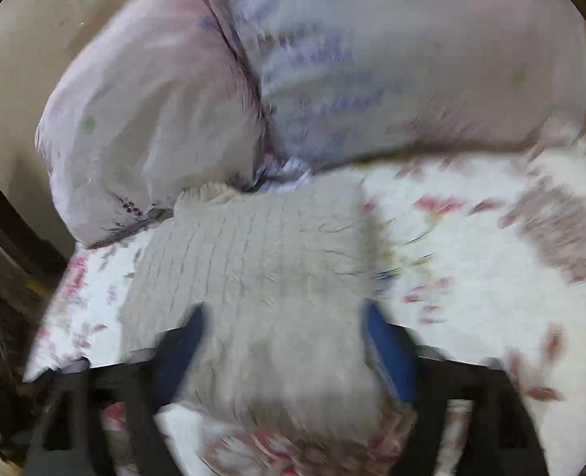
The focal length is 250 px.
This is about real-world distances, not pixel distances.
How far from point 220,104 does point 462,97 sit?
289 millimetres

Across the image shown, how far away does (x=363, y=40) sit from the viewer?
18.1 centimetres

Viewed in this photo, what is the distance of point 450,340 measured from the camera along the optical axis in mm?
134

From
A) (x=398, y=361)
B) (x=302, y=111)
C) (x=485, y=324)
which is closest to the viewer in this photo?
(x=398, y=361)

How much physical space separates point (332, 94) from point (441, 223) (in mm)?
178

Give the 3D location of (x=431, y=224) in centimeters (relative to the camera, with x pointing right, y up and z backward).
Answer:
(12.8, 1.3, -20.1)

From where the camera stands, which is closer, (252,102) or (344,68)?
(344,68)

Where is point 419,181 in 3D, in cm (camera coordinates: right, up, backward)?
(13.7, 6.1, -23.7)

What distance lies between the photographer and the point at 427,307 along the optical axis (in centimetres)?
15.8

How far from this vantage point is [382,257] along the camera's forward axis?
8.10 inches

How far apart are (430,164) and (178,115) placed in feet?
1.011

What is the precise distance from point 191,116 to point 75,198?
1.005 ft

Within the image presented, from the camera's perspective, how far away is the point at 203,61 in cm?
22.8

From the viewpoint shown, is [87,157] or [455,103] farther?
[87,157]

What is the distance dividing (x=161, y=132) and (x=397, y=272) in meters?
0.314

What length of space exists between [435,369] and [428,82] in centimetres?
27.1

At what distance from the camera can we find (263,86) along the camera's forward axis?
0.261 m

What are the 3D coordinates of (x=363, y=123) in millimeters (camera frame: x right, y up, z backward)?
(85, 136, -262)

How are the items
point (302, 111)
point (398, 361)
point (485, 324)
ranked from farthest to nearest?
point (302, 111) → point (485, 324) → point (398, 361)

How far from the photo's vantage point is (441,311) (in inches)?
5.92

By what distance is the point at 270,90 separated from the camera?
261 millimetres

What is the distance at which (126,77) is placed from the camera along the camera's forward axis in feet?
0.687

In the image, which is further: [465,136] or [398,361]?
[465,136]
